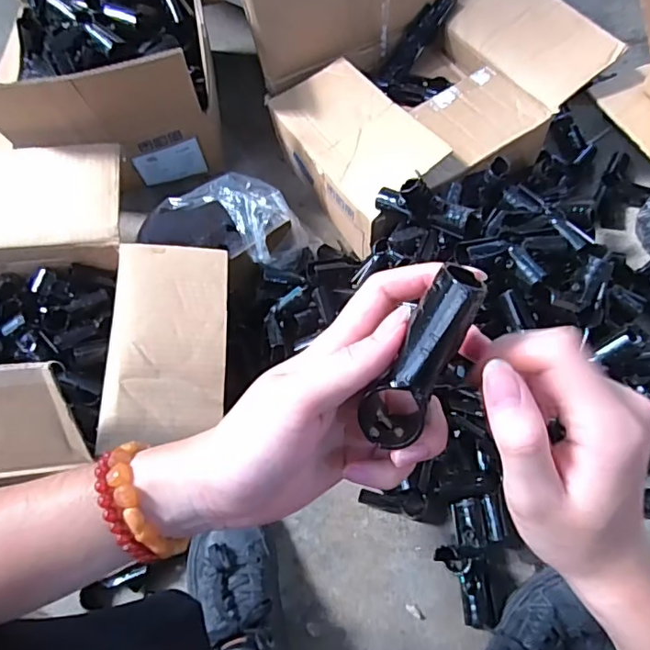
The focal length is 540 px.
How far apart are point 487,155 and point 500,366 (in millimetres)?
575

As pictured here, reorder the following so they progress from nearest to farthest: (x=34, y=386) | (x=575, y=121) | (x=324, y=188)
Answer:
(x=34, y=386), (x=324, y=188), (x=575, y=121)

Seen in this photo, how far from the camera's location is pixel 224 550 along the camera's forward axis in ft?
2.013

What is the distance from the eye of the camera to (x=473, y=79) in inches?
31.30

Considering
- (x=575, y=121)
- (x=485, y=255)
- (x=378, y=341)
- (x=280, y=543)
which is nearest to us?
(x=378, y=341)

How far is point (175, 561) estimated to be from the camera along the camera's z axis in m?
0.666

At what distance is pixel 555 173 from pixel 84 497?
2.712ft

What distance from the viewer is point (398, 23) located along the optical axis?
0.835m

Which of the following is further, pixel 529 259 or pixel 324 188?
pixel 324 188

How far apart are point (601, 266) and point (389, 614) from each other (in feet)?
1.518

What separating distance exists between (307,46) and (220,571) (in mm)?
711

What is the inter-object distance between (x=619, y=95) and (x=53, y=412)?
82.9 cm

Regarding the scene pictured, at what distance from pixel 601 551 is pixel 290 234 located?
589mm

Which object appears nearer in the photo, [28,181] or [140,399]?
[140,399]

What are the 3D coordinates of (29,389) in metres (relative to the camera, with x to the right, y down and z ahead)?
(-0.277, 0.060, 0.518)

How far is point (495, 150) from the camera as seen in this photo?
0.719m

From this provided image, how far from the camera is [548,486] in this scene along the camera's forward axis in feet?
0.726

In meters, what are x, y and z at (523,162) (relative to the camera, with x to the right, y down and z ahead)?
(0.296, -0.242, 0.792)

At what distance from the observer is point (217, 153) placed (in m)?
0.869

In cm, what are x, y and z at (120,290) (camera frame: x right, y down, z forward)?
(-24.6, -4.3, 66.0)

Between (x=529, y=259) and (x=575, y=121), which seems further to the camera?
(x=575, y=121)

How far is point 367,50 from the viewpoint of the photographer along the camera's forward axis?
2.756ft

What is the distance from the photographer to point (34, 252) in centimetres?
70.5
